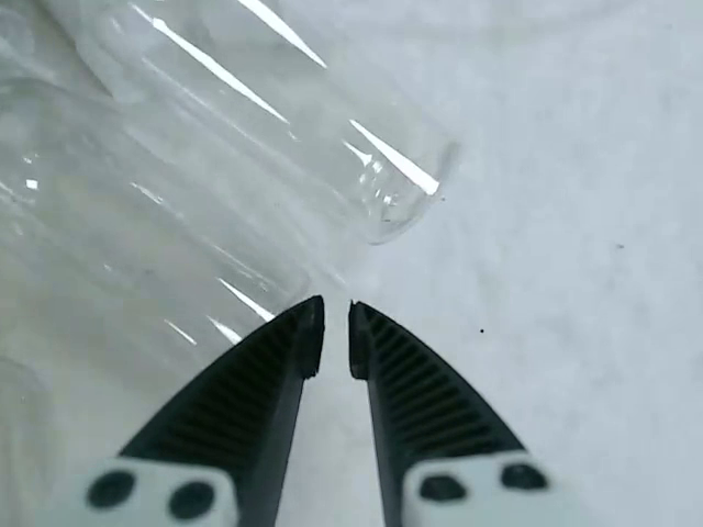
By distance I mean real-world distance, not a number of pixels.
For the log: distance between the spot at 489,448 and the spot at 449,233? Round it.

Roughly 9 centimetres

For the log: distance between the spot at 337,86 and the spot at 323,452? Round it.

Roughly 12 centimetres

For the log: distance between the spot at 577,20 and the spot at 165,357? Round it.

Roughly 18 centimetres

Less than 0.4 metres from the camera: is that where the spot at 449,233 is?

Yes

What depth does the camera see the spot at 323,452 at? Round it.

Roughly 16 centimetres

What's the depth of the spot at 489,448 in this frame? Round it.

Roughly 9 centimetres

